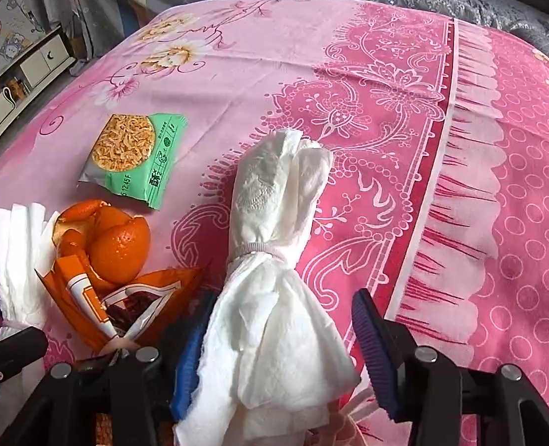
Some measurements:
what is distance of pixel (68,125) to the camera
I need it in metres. 0.281 metres
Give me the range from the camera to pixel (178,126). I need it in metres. 0.215 metres
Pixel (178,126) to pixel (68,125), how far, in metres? 0.182 metres
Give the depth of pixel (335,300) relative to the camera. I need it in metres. 0.141 metres
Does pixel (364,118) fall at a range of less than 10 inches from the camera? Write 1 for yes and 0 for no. 1
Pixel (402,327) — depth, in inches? 3.5 inches
